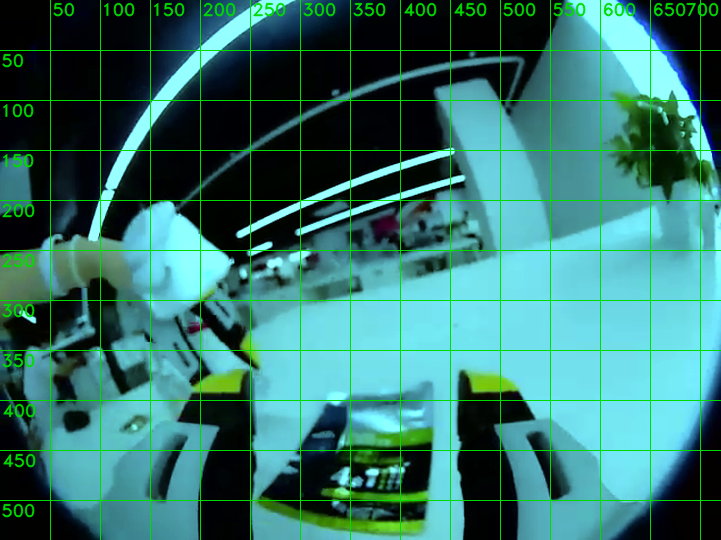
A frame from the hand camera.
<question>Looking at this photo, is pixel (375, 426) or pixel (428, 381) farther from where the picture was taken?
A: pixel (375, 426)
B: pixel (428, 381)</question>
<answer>B</answer>
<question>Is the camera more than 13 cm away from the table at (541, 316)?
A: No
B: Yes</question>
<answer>B</answer>
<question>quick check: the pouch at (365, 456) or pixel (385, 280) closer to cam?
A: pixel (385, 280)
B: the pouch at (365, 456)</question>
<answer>B</answer>
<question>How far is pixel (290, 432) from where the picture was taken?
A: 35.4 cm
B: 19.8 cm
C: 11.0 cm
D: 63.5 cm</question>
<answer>B</answer>
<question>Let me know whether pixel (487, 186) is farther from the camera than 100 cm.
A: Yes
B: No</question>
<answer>A</answer>
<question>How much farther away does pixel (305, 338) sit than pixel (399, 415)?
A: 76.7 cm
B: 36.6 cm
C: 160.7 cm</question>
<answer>B</answer>
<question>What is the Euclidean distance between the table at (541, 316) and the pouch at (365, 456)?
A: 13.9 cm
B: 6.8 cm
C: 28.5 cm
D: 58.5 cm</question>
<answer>C</answer>
